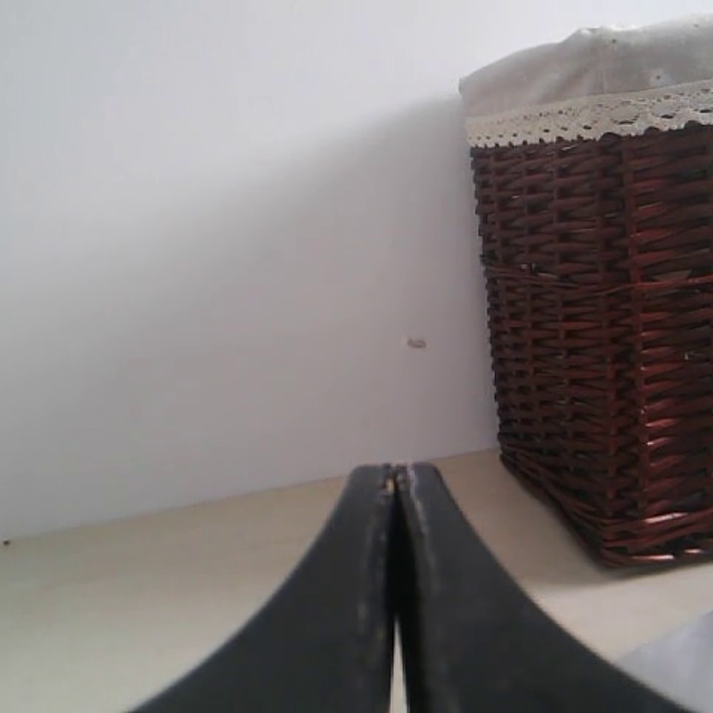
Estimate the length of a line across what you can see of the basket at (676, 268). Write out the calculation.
Actual size ~ 29.5 cm
Edges: (668, 126), (695, 556)
Apparent size = sqrt((695 - 668)**2 + (556 - 126)**2) = 431 px
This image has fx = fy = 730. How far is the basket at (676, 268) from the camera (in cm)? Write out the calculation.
Distance from the camera = focal length * actual size / apparent size = 730 * 29.5 / 431 = 50.0 cm
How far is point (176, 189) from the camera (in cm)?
62.9
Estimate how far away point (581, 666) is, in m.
0.065
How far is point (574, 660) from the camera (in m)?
0.066
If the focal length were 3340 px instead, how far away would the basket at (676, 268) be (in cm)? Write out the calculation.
Distance from the camera = focal length * actual size / apparent size = 3340 * 29.5 / 431 = 228.6 cm
